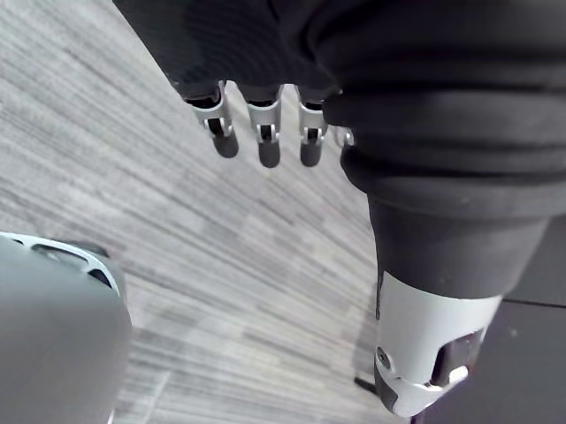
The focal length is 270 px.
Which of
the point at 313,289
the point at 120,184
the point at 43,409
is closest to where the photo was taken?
the point at 43,409

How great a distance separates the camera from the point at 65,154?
1.642 feet

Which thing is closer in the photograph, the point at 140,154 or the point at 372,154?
the point at 372,154

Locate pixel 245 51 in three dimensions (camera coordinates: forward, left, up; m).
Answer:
(0.083, 0.014, 0.053)

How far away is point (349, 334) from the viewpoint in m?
0.924

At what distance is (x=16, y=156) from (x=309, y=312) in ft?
2.498

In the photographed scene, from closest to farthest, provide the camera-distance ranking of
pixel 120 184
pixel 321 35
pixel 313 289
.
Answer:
pixel 321 35
pixel 120 184
pixel 313 289

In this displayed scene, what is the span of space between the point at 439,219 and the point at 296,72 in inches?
2.47

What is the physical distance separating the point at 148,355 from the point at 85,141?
0.448 metres

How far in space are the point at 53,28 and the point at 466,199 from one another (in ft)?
2.498

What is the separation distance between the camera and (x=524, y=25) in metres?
0.041

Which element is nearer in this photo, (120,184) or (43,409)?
(43,409)

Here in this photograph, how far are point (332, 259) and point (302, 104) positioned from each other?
793mm

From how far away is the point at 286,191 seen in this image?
0.809 meters

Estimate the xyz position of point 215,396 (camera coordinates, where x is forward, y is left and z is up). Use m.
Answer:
(0.634, 0.177, -0.413)

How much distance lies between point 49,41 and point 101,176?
26.9 centimetres

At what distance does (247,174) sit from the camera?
2.408ft

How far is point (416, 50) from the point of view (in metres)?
0.049

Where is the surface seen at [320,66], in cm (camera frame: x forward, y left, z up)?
(6.8, -0.8, 4.0)

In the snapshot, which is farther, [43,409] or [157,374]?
[157,374]

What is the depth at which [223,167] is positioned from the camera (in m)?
0.693

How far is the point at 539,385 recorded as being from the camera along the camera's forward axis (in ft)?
1.820

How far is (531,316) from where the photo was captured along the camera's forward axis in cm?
62.4
